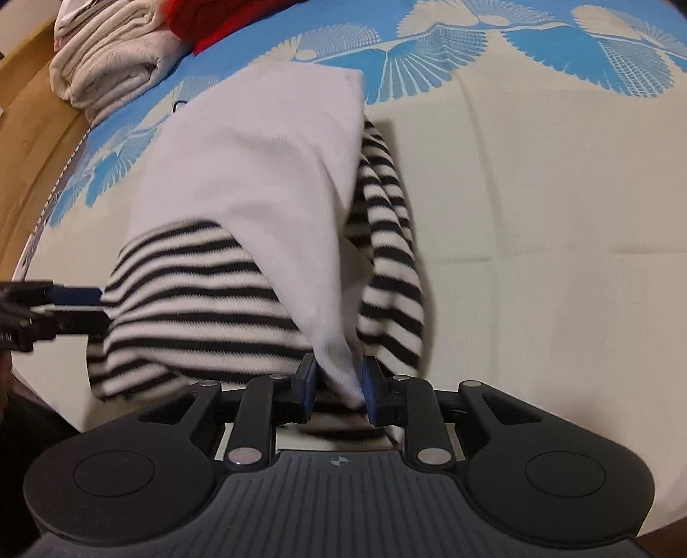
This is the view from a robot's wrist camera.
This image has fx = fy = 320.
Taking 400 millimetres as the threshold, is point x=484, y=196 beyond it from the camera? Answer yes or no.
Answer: no
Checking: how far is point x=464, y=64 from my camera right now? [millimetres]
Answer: around 269 millimetres
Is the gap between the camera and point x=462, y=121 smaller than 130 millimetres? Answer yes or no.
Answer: no
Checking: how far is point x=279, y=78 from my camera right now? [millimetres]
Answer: around 187 millimetres
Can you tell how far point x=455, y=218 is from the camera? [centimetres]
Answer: around 20.1 centimetres
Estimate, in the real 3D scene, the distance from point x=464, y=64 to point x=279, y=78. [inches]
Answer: around 8.6 inches
